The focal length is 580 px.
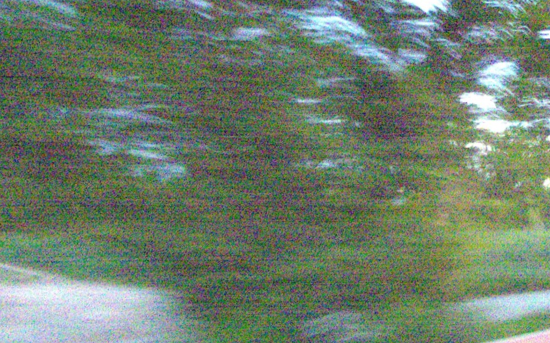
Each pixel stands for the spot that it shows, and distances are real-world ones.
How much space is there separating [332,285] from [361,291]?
0.33 m

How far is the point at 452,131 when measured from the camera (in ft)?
24.4

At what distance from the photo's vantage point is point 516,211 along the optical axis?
5305 centimetres

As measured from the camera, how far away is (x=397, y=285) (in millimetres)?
6256

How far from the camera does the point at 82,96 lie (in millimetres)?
5122

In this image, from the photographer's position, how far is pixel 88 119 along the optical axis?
509 cm

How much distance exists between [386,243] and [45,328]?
27.6ft

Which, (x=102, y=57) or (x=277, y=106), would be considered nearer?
(x=102, y=57)

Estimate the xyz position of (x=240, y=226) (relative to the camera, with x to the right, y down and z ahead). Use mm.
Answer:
(-314, 513, 5694)

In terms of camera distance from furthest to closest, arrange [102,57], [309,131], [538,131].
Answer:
[538,131]
[309,131]
[102,57]

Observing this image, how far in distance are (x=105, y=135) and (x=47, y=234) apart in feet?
3.07

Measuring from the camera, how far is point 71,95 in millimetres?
5040

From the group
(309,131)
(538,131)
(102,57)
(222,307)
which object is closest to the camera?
(102,57)

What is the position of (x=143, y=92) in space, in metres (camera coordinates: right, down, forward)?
(-1.16, -0.68, 5.61)

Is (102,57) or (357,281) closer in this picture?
(102,57)

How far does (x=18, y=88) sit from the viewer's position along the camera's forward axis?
16.3 ft

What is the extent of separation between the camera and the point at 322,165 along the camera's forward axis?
6.41m

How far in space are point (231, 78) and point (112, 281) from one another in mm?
14188

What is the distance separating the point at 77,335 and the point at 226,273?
6.69 m

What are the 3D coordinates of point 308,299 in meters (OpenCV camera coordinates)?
(0.33, 1.23, 5.75)

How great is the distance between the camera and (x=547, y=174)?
8.53 m

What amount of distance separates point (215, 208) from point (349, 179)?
4.97ft

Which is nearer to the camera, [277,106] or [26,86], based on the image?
[26,86]
